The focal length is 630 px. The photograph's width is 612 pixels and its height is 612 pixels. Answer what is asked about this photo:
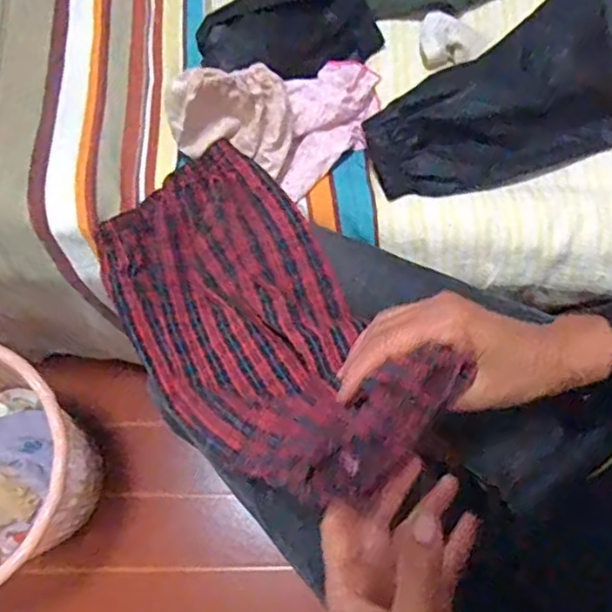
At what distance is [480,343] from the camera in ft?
1.169

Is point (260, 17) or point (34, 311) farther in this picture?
point (34, 311)

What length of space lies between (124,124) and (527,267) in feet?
1.291

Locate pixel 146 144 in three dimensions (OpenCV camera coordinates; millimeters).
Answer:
(-141, -143, 575)

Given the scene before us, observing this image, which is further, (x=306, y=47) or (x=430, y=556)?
(x=306, y=47)

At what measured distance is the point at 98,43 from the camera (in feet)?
2.054

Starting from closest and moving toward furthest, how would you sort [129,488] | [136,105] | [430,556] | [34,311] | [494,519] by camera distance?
[430,556] < [494,519] < [136,105] < [34,311] < [129,488]

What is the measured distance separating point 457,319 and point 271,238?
17.9 centimetres

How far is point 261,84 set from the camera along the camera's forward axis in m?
0.492

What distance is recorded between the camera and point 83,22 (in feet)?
2.063

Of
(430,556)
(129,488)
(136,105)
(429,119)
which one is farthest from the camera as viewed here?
(129,488)

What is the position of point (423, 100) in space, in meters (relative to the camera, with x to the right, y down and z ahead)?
(0.101, -0.175, 0.541)

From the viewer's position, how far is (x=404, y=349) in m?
0.351

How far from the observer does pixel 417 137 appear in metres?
0.544

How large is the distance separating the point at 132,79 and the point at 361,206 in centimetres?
25.8

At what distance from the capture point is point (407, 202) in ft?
1.808

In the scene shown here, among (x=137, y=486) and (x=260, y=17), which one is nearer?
(x=260, y=17)

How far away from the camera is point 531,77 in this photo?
0.550m

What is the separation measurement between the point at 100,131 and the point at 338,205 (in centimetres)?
23.2

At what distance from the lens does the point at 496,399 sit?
0.357 m

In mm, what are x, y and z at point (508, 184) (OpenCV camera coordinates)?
(183, -110, 563)

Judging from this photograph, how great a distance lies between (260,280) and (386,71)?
0.263 meters

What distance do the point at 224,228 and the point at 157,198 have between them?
0.091 metres
